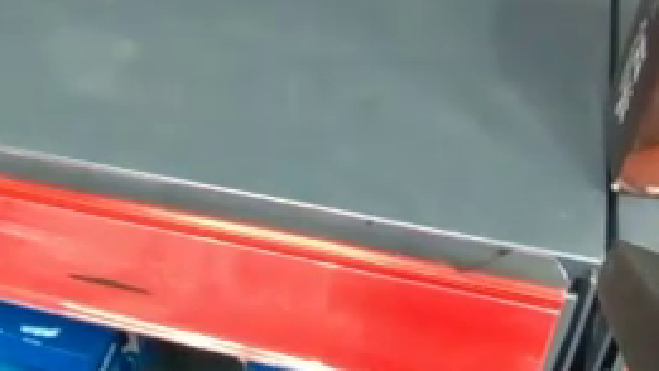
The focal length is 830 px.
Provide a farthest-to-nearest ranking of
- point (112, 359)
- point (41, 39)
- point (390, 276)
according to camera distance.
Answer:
point (112, 359) > point (41, 39) > point (390, 276)

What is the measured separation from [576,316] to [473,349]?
0.028 m

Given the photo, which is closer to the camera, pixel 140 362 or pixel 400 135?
pixel 400 135

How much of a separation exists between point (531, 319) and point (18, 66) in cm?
18.6

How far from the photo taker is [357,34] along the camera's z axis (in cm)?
29.8

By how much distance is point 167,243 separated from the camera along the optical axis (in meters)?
0.237

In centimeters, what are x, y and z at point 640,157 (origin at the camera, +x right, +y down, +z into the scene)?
(8.2, -0.7, 23.3)

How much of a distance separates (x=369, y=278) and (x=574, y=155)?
0.242 ft

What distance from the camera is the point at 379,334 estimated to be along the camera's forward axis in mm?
235

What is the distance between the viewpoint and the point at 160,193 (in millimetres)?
242

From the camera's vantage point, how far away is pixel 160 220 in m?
0.236

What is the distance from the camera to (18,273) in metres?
0.252

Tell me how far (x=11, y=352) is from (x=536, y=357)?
14.96 inches

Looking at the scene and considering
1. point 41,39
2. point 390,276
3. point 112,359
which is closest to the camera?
point 390,276

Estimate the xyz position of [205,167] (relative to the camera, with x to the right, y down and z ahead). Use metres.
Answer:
(-0.037, -0.005, 0.246)

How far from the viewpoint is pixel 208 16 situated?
11.97 inches

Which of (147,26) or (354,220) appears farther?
(147,26)

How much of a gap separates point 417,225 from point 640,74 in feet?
0.231

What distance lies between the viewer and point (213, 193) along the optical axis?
239mm

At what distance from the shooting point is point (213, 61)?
28.4 cm

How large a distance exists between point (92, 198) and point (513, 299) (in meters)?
0.123

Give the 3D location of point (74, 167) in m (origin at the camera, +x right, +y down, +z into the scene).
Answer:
(-0.077, -0.006, 0.244)
